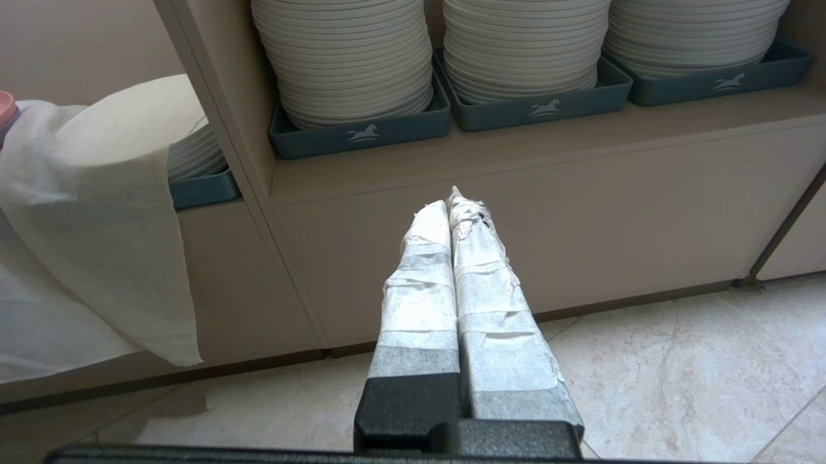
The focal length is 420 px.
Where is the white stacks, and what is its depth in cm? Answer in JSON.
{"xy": [348, 58], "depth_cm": 52.7}
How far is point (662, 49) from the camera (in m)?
0.594
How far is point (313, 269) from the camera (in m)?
0.635
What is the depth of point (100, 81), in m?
0.748
